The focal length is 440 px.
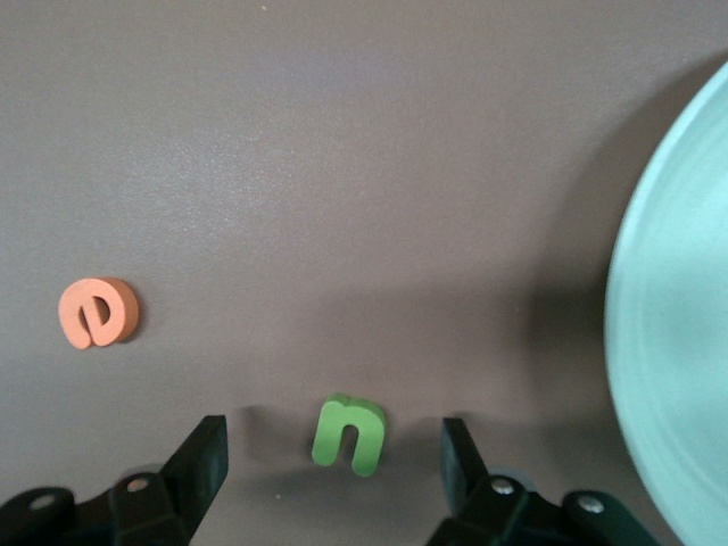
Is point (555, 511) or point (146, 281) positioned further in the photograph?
point (146, 281)

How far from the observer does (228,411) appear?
0.529 ft

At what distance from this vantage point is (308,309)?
156mm

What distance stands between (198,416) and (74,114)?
0.120 meters

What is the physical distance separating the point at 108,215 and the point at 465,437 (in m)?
0.147

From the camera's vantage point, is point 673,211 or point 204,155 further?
point 204,155

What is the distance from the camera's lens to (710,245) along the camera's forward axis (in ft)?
0.449

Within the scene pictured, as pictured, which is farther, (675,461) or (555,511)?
(675,461)

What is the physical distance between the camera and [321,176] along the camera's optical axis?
15.3 cm

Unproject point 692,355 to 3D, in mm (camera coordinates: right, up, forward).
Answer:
(104, -26, 139)

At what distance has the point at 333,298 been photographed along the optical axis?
15.5 cm

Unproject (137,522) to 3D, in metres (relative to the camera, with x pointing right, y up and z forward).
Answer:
(-0.051, -0.055, 0.097)

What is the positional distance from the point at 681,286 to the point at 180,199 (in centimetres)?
17.1

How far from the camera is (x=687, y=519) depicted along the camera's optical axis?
12.7 cm

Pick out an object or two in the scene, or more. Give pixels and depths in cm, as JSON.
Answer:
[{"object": "green plate", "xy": [671, 342], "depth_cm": 13.9}]

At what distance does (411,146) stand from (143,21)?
0.346ft

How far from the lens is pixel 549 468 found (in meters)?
0.151

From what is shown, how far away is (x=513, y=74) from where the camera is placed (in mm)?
145
